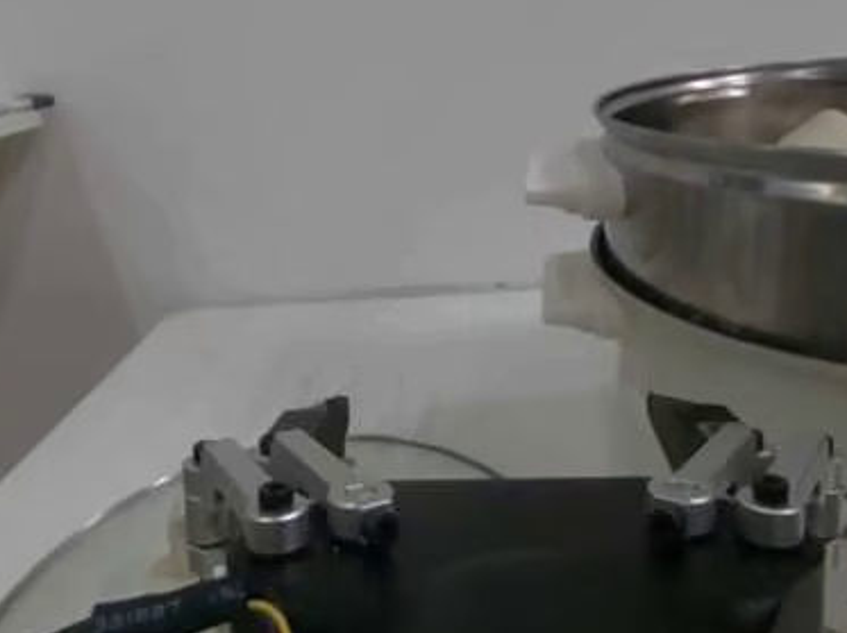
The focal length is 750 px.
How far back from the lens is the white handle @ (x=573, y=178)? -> 33.8 cm.
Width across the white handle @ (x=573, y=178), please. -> 4.3 cm.
